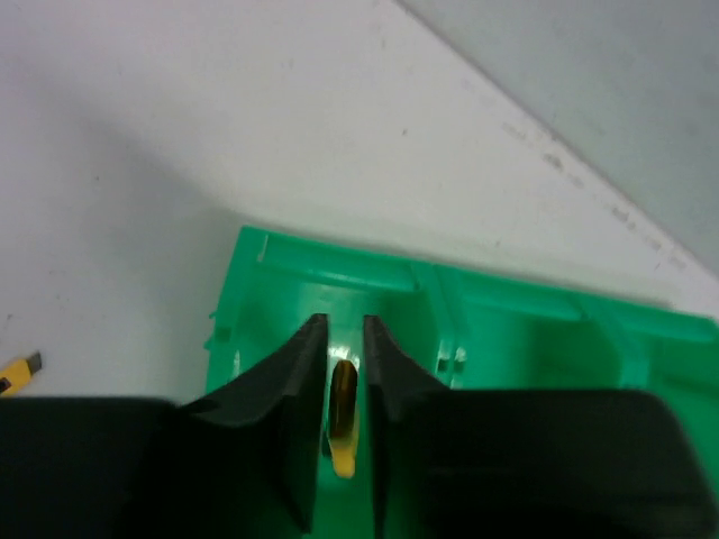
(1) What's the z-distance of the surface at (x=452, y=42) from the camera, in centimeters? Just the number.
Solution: 29.8
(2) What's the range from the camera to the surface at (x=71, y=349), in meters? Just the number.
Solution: 0.251
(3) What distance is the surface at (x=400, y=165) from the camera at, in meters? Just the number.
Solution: 0.296
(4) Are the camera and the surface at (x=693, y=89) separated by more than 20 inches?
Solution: No.
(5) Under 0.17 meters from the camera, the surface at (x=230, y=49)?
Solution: No.
